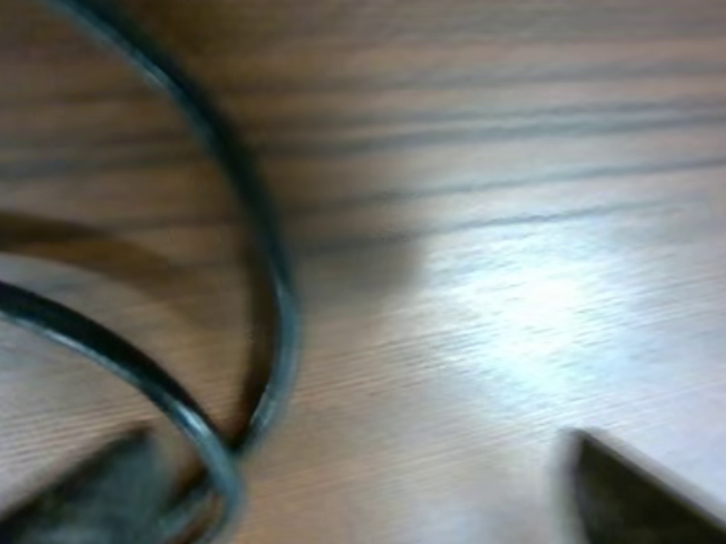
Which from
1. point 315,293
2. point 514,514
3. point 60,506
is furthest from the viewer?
point 514,514

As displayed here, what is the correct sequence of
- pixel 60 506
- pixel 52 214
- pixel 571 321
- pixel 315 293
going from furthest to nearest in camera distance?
pixel 571 321
pixel 315 293
pixel 52 214
pixel 60 506

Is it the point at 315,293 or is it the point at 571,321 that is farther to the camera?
the point at 571,321

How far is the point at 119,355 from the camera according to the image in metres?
0.102

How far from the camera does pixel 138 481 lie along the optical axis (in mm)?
81

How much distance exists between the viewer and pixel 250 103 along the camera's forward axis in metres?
0.087

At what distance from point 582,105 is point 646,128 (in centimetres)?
1.8

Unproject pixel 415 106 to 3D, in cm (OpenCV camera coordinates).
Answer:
(1.0, -3.0, 9.4)

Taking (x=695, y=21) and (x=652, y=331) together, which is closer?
(x=695, y=21)

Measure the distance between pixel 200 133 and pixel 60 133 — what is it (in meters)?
0.021

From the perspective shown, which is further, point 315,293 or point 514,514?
point 514,514

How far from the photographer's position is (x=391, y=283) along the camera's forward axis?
11.1 centimetres

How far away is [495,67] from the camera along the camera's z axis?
95 millimetres

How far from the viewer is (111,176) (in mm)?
86

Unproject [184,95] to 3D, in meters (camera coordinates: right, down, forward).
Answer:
(-0.029, -0.029, 0.083)

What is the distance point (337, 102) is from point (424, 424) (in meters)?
0.085

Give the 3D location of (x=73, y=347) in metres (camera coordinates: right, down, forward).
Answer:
(-0.056, 0.014, 0.098)

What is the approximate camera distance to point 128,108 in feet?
0.270

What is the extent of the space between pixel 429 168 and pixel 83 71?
0.201 ft

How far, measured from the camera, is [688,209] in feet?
0.405

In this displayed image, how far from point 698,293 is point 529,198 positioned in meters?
0.066

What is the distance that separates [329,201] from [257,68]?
0.089ft

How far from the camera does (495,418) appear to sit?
141mm
